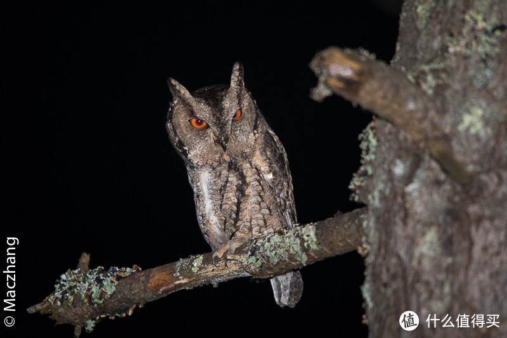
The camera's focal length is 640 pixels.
What's the depth to the lichen-covered branch @ x=197, y=271?
Answer: 48.5 cm
Determine whether the point at x=269, y=167 is positioned at a distance of less than 100 cm from the camera.
Answer: yep
Is it more than 40 cm from the camera to the screech owl @ x=233, y=170?
Answer: yep
Measured from the camera, is the point at x=439, y=63 farther than the point at x=278, y=175?
Answer: nope
How far into the scene is the point at x=483, y=188, counting from the camera?
Answer: 31.4 cm
